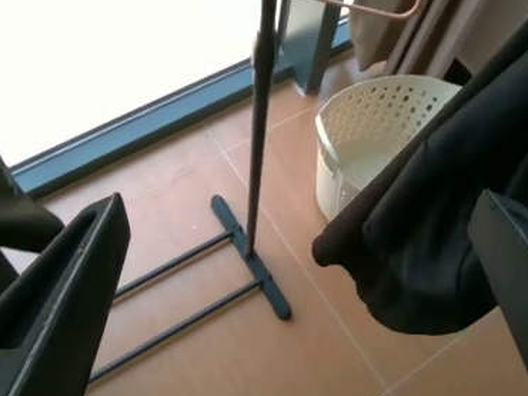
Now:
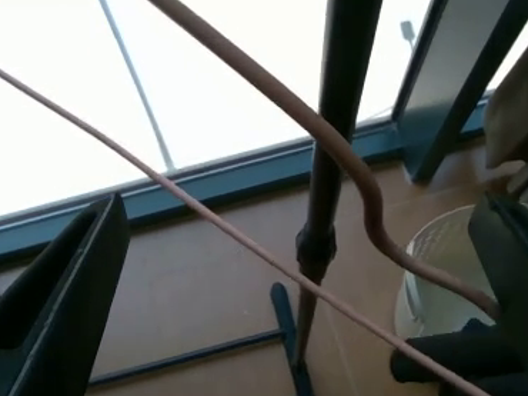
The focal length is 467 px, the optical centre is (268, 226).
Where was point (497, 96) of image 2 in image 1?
[356, 3]
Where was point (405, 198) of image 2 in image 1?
[302, 108]
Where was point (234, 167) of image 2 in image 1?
[142, 117]
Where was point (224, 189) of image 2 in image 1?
[139, 138]
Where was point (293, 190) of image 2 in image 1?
[202, 126]
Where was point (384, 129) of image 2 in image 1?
hidden
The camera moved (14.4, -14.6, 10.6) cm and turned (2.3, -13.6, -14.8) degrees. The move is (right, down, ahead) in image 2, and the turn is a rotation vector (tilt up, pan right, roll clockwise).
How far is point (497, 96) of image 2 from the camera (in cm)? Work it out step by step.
Same point in image 1: (356, 3)
Lens distortion: small
Corrected for the turn = (356, 3) rotated by (-2.3, 13.6, 14.8) degrees = (533, 53)
Parallax in y = 53 - 96 = -43 px
Pixels from centre = 53 - 226 = -173 px
Depth = (focal length * move down - pixels from centre * move ahead) / parallax = (467 * (-14.6) - (-173) * 10.6) / (-43) = (-6818.2 - (-1833.8)) / (-43) = -4984.4 / (-43) = 115.9 cm
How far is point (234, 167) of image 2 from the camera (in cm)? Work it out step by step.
Same point in image 1: (142, 117)
Lens distortion: small
Corrected for the turn = (142, 117) rotated by (-2.3, 13.6, 14.8) degrees = (283, 126)
Parallax in x = 283 - 234 = 49 px
Pixels from centre = 283 - 268 = 15 px
Depth = (focal length * move right - pixels from centre * move ahead) / parallax = (467 * 14.4 - 15 * 10.6) / 49 = (6724.8 - 159) / 49 = 6565.8 / 49 = 134.0 cm
